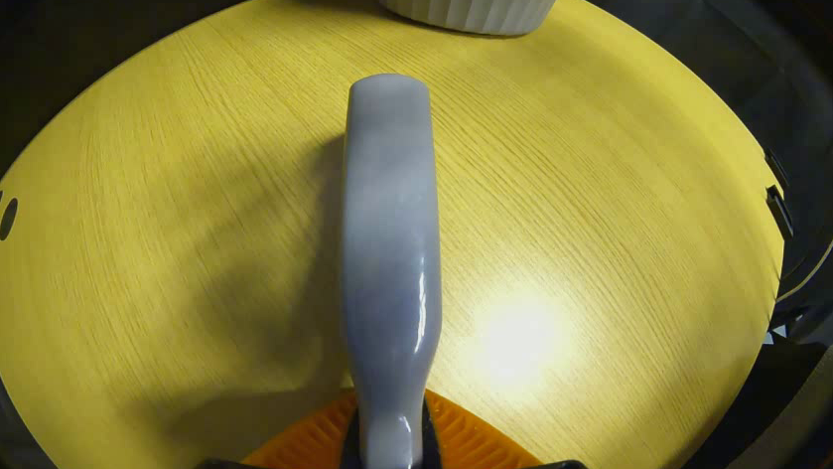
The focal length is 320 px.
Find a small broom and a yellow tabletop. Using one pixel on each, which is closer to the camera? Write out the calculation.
Small broom: at (391, 239), depth ~ 9.2 cm
Yellow tabletop: at (157, 239), depth ~ 13.1 cm
Depths: 9.2 < 13.1
Answer: small broom
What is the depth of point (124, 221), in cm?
13.2
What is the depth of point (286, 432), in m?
0.090
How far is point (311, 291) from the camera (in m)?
0.133
